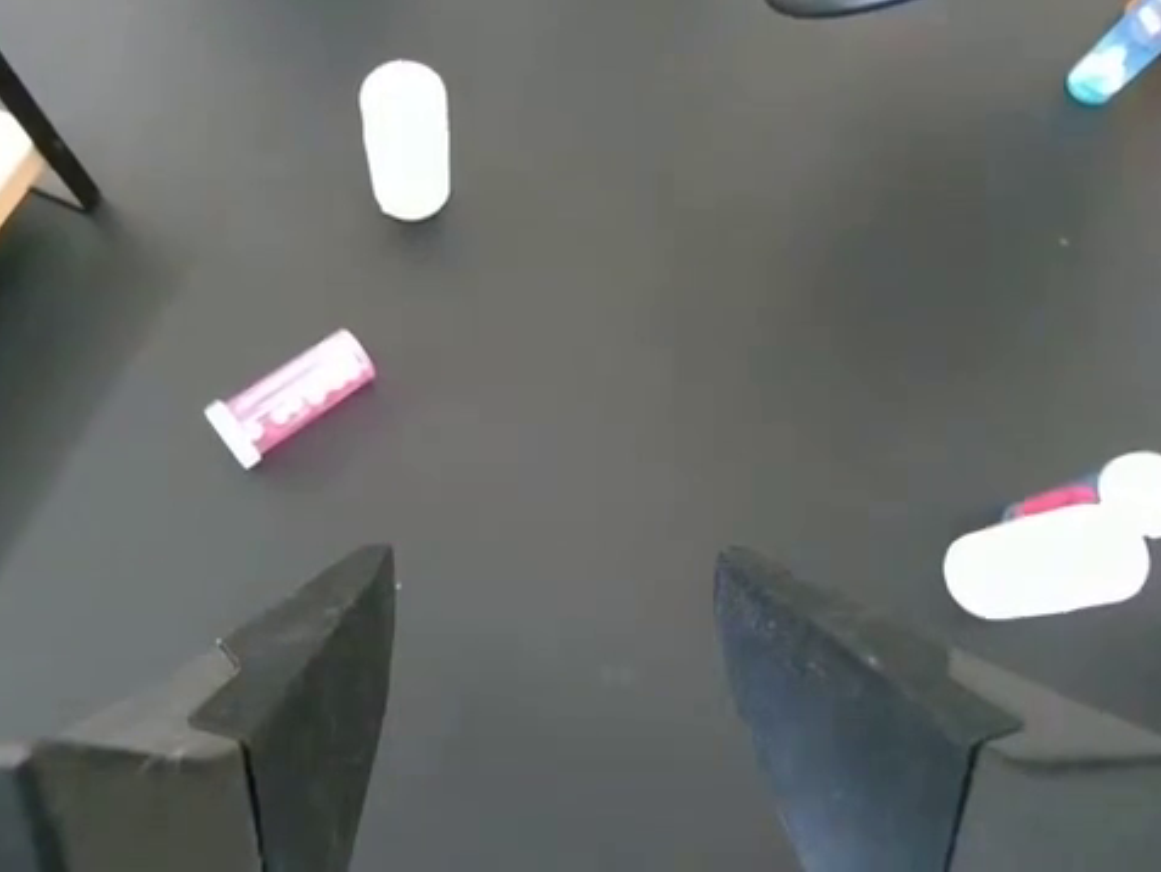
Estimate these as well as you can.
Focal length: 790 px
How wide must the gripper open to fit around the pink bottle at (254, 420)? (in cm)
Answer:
2.3cm
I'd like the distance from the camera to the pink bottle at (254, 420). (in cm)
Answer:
29.6cm
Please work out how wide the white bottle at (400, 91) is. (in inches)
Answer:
1.2in
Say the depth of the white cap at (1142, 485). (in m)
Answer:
0.255m
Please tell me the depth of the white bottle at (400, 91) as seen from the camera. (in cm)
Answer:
28.8cm
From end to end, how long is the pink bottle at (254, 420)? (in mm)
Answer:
61mm
